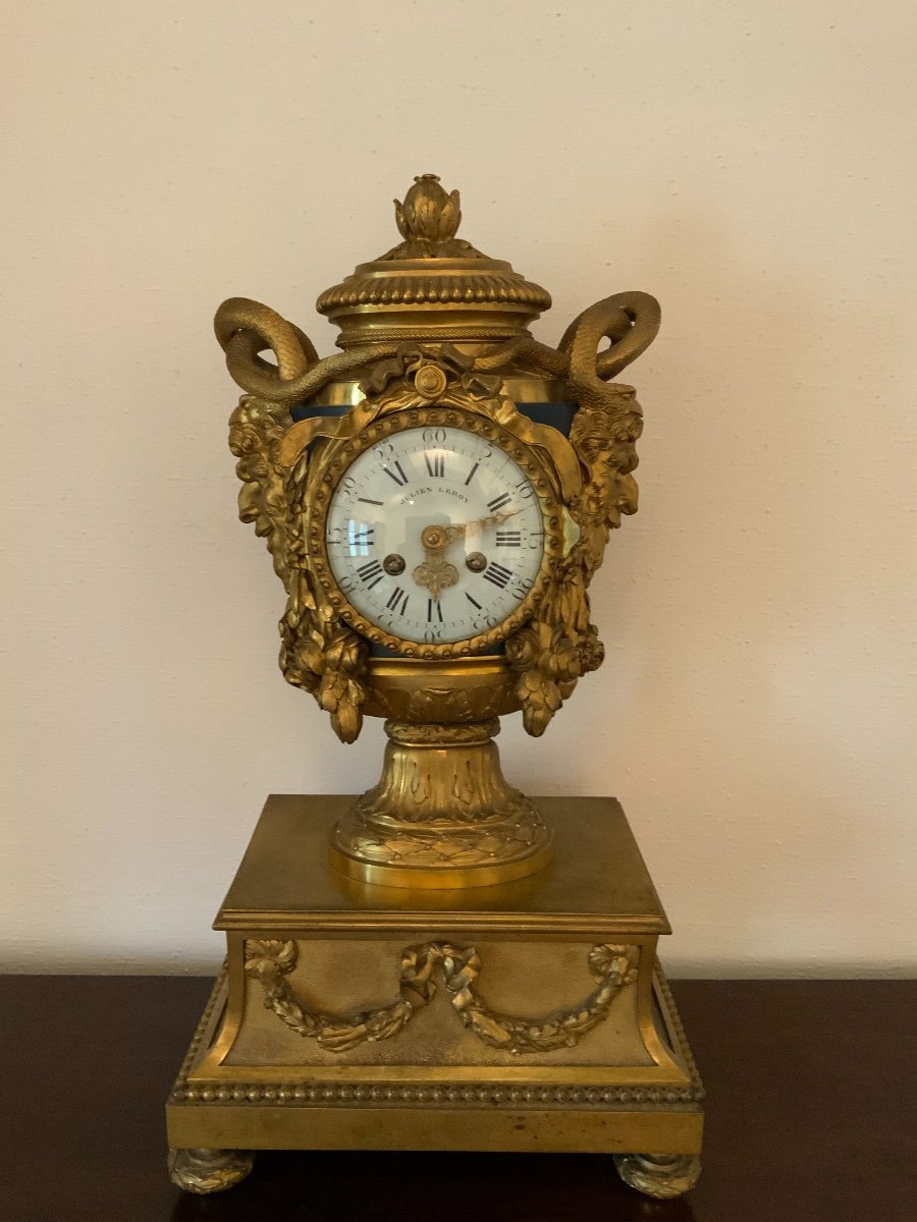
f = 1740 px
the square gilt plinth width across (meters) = 0.206
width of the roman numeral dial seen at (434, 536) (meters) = 0.094
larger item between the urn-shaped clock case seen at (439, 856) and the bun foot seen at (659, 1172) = urn-shaped clock case
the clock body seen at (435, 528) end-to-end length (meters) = 0.312
